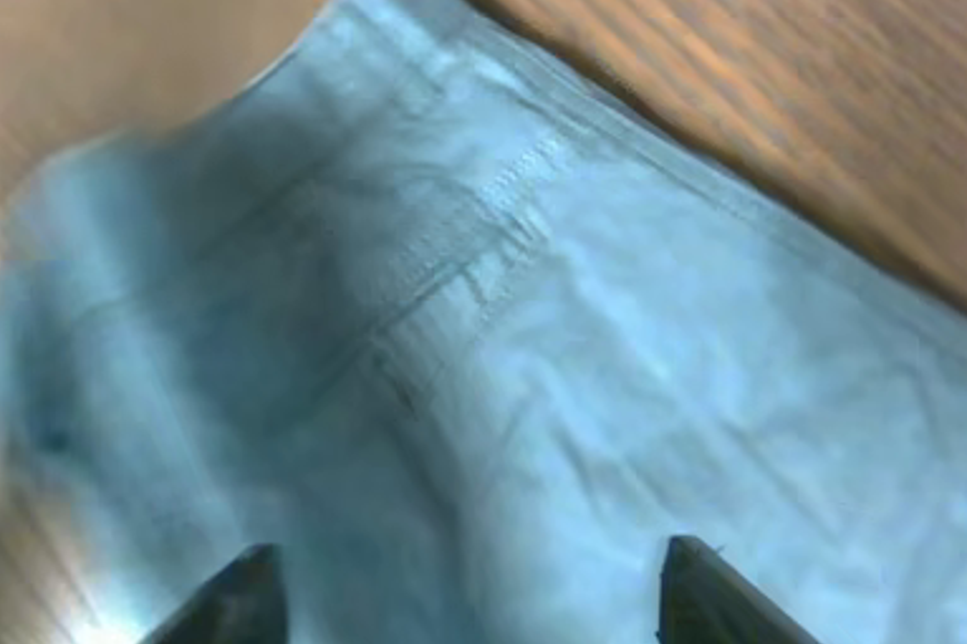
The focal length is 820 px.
Is the grey fabric at 400,327 right of the gripper or left of it? Return JSON.
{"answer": "left"}
Where along the depth axis is the grey fabric at 400,327, counting from the camera? [inches] Return JSON.
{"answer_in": 12}
